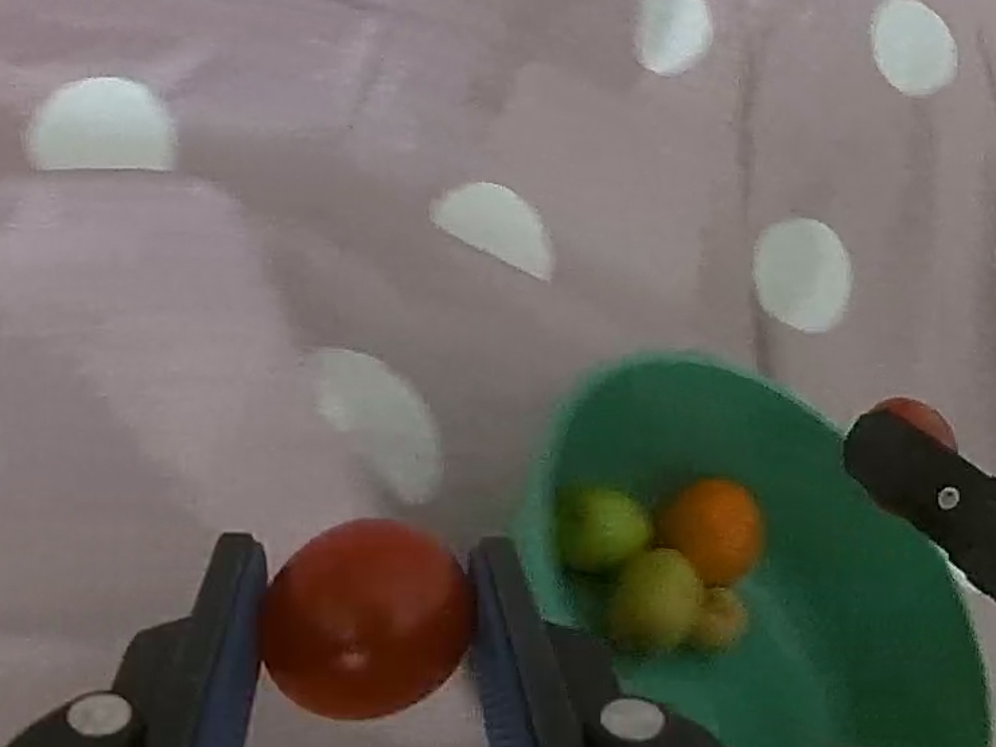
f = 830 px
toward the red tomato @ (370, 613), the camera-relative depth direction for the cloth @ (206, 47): closer
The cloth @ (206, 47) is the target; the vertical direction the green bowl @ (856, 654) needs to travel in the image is up.
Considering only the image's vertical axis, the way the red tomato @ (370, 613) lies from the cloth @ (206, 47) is down.
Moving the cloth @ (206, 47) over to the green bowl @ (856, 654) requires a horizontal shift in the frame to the right.
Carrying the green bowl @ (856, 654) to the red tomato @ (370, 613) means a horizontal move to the left in the frame.
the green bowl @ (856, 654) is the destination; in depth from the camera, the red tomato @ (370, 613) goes farther
